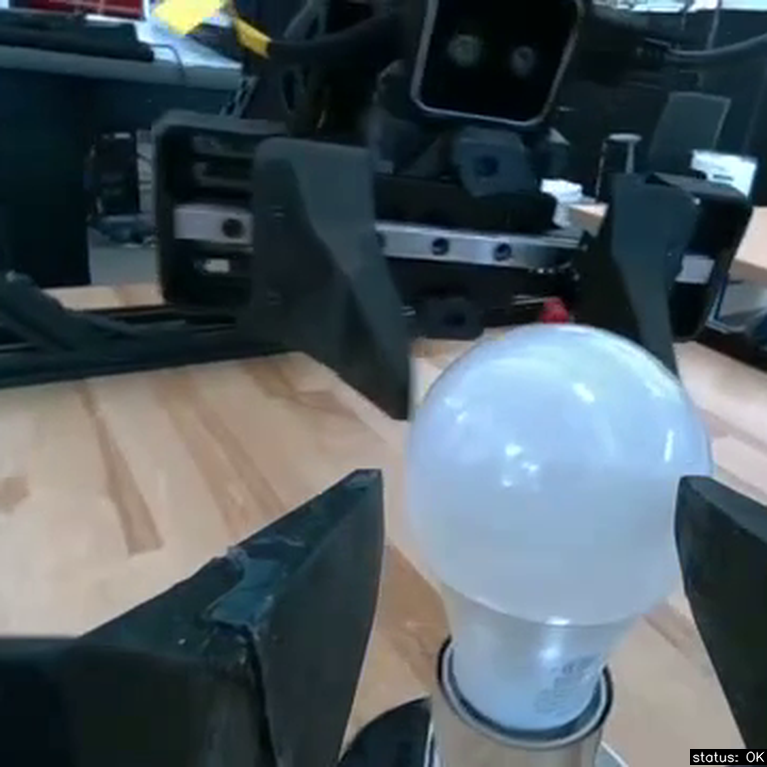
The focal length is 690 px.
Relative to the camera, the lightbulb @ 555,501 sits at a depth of 11 centimeters.
